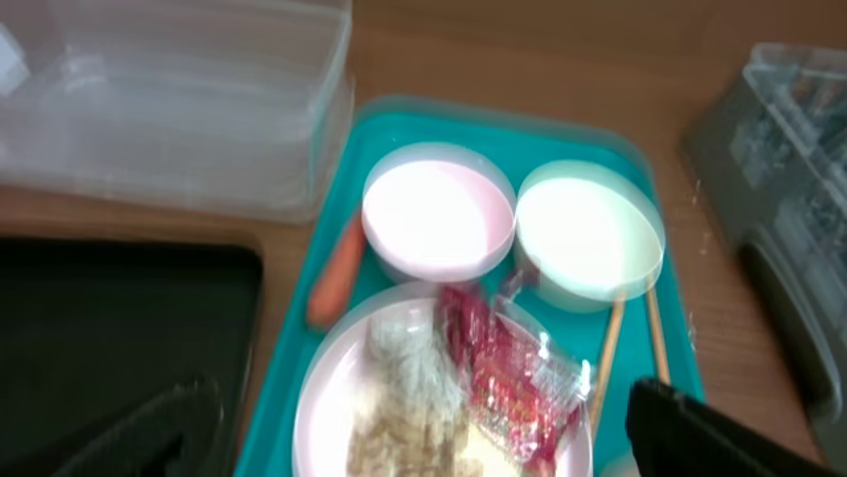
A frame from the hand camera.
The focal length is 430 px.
1. in the photo, which way should the gripper shift sideways to get out of the way of the teal tray located at column 399, row 121?
Right
2. Compared with the teal tray located at column 399, row 121, is the orange carrot located at column 331, row 296 farther from the camera or closer to it?
Closer
3. Should the gripper translate right or left in the image frame to increase separation from the orange carrot located at column 331, row 296?
Right
